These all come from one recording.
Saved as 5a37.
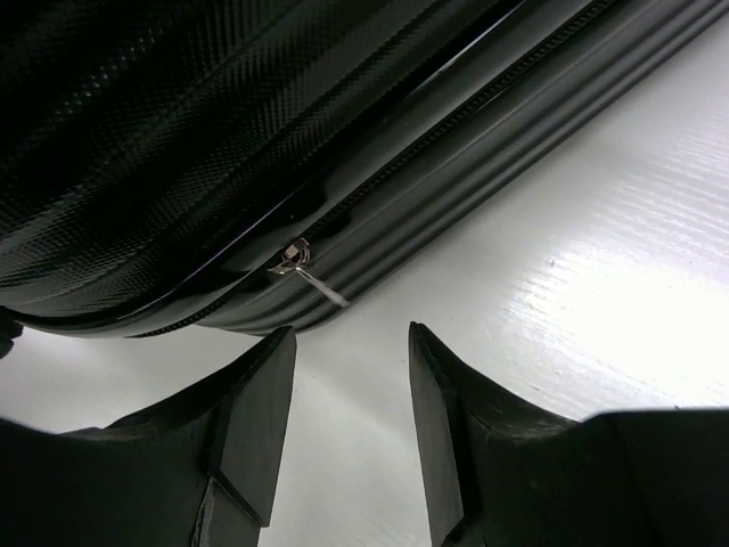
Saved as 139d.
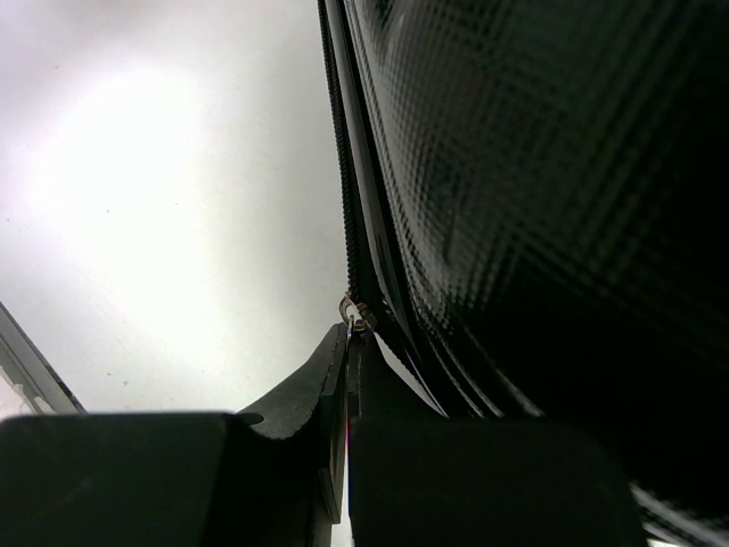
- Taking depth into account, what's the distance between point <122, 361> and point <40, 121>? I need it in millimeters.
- 219 mm.
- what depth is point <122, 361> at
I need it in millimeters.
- 259 mm.
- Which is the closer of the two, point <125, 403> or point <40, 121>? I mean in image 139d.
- Point <125, 403>.
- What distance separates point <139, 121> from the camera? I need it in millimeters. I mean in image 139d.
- 324 mm.
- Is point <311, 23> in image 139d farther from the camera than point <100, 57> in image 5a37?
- Yes.
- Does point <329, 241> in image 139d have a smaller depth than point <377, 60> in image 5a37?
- No.
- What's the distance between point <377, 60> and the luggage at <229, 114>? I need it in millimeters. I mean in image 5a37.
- 36 mm.
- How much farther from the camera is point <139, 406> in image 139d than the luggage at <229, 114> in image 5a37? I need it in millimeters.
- 157 mm.
